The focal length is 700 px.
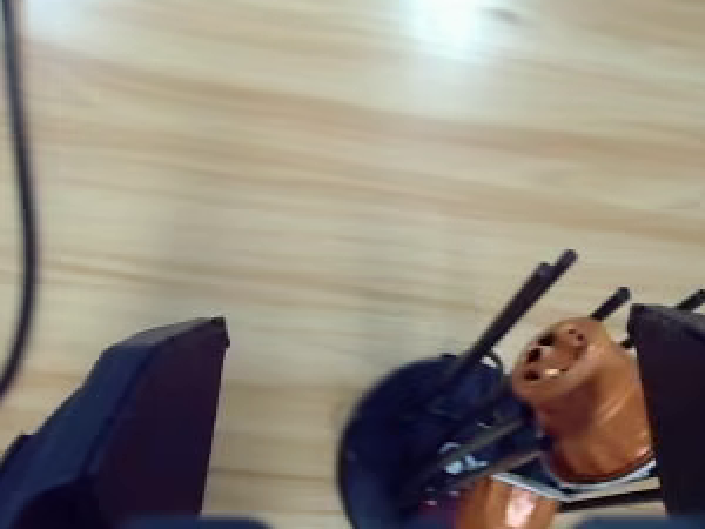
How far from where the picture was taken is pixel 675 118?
42.9 cm

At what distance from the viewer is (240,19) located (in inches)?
16.76

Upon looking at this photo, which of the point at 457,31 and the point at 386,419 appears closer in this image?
the point at 386,419

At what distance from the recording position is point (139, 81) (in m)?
0.404

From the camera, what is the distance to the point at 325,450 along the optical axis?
0.334 metres

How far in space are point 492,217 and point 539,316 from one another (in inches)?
2.45

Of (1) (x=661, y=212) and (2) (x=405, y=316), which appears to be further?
(1) (x=661, y=212)

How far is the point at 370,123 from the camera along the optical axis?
40.7cm

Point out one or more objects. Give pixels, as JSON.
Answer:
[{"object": "capsule stand", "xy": [529, 429]}]

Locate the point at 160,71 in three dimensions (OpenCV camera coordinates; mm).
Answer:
(-103, -103, 408)

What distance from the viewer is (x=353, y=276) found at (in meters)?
0.371

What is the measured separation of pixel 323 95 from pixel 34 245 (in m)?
0.171

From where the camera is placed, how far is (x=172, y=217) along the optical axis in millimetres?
374

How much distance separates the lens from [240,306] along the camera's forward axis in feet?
1.176

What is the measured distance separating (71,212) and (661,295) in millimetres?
318

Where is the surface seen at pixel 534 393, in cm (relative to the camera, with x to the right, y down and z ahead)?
(3.9, 2.8, 14.6)

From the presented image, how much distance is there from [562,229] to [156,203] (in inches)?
8.67

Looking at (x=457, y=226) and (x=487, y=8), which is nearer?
(x=457, y=226)
